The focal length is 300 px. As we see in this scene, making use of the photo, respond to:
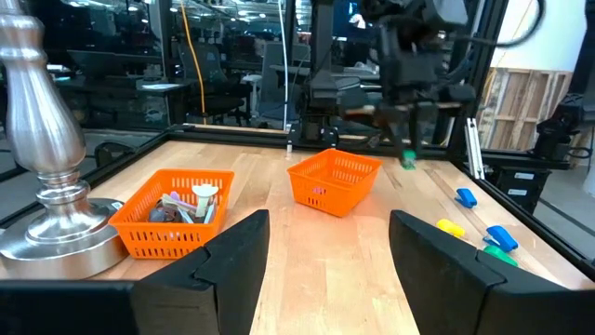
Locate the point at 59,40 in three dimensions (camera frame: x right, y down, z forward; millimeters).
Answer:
(-2258, -1218, 2786)

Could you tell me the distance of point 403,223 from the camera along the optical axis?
0.305 feet

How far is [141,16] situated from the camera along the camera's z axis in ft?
9.798

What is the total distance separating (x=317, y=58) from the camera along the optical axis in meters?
0.678

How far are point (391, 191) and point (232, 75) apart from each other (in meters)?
2.905

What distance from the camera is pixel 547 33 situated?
274.6 cm

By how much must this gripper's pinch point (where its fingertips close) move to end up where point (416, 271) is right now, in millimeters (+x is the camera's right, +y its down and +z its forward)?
(23, 10, -24)

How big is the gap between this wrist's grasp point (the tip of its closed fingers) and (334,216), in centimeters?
37.1

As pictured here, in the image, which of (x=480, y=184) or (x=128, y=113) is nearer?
(x=480, y=184)

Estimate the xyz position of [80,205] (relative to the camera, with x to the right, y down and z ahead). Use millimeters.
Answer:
(-249, 39, 338)

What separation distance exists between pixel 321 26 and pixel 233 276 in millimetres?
688

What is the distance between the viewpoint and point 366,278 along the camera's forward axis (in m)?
0.348

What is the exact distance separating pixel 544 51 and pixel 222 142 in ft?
11.133

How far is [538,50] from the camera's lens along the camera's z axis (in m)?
2.816

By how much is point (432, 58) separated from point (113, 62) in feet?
8.348

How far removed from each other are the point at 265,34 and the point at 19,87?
10.471 feet

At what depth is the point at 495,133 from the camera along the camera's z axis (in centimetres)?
336.0

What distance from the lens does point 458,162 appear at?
0.754 m

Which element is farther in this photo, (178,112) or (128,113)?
(128,113)

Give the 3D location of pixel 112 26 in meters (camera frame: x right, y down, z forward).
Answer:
(-1.847, -1.413, 2.920)

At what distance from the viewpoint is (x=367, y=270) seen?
0.362m

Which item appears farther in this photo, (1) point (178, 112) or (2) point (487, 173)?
(1) point (178, 112)

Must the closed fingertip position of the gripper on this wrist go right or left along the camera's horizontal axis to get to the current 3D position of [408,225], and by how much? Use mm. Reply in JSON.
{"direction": "right", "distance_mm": 23}

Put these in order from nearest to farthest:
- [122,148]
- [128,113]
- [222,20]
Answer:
[122,148], [128,113], [222,20]

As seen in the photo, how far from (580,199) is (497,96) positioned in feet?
4.118

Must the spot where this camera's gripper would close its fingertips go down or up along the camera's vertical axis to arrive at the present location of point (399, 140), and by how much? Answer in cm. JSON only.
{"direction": "up", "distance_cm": 6.2}

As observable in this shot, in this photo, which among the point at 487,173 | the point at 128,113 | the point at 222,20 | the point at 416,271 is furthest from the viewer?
the point at 222,20
